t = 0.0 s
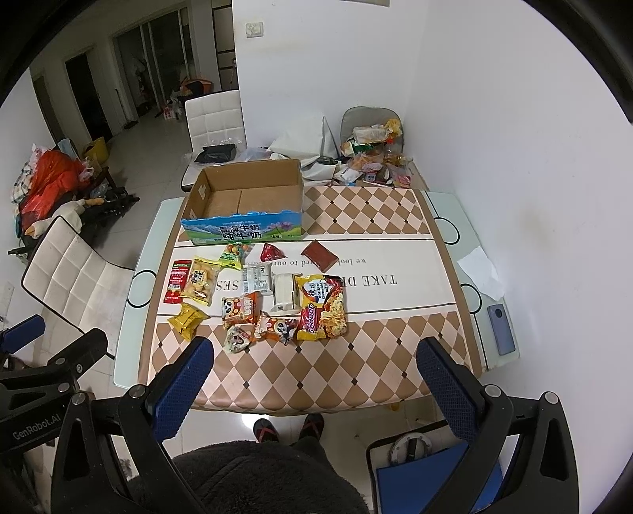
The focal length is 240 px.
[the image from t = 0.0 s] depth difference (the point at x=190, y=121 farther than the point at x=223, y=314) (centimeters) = 69.4
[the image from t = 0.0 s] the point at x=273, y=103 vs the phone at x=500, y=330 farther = point at x=273, y=103
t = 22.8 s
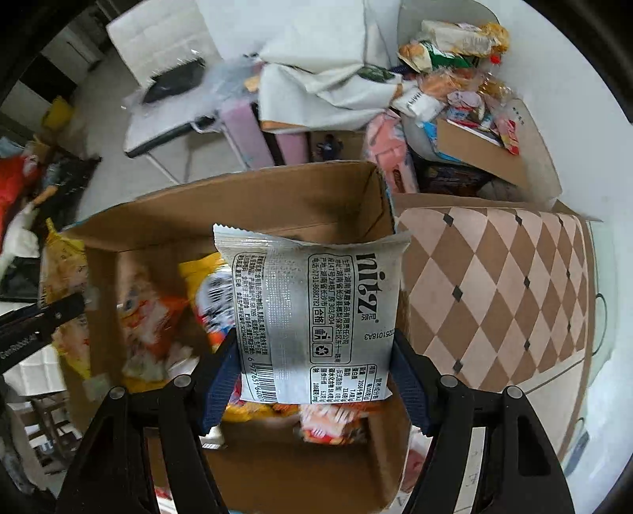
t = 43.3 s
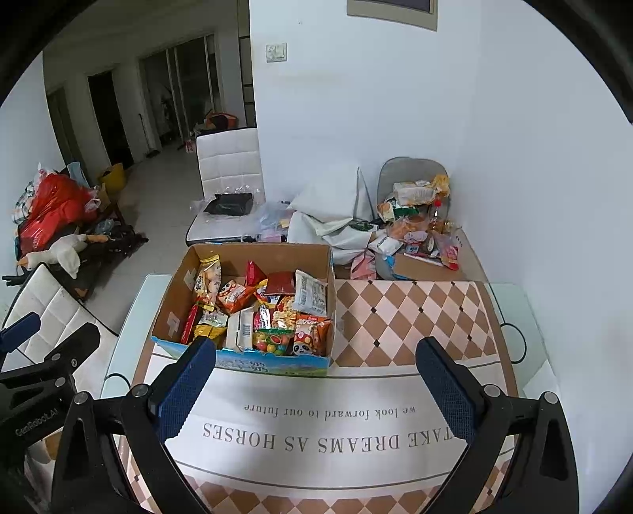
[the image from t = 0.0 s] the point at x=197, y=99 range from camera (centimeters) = 113.3
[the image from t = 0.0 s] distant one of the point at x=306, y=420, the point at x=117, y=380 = point at x=306, y=420
